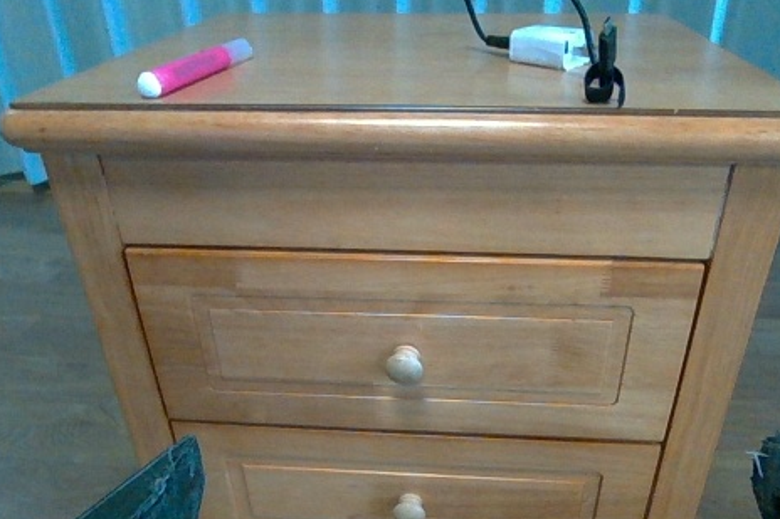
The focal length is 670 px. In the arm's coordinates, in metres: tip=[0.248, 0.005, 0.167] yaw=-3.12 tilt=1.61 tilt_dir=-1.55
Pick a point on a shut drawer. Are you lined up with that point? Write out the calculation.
Shut drawer: at (295, 355)
Spot straight below the gripper: below the image
Offset right in the image ≈ -0.098 m
Offset up in the image ≈ 0.320 m
Image right, in the arm's axes = (cos(yaw), sin(yaw)) = (cos(-3.12), sin(-3.12)) = (-1.000, -0.022)
Image up, in the arm's axes = (-sin(yaw), cos(yaw)) = (0.022, -1.000)
Move = offset right × image right + offset up × image up = -0.098 × (-1.000, -0.022) + 0.320 × (0.022, -1.000) = (0.105, -0.318) m
New position = tip + move = (0.248, 0.005) + (0.105, -0.318) = (0.353, -0.313) m
Distance to move = √(0.105² + (-0.318)²) = 0.335 m
Lined up (within 0.02 m)? 0.335 ≥ 0.02, so no
